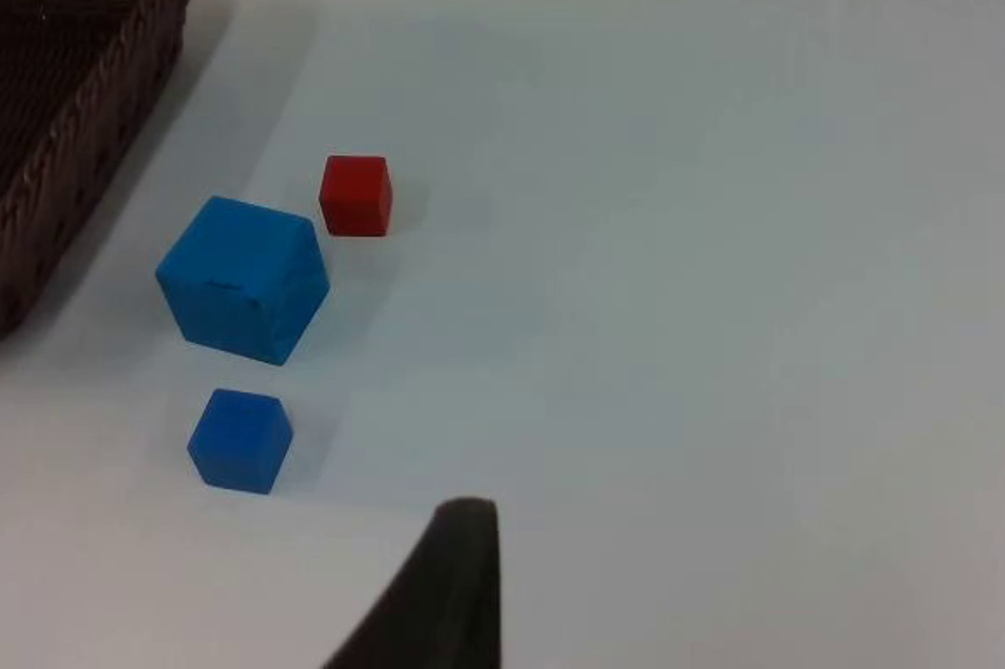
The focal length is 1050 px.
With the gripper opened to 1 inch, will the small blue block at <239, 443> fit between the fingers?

no

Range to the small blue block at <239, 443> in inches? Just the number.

17

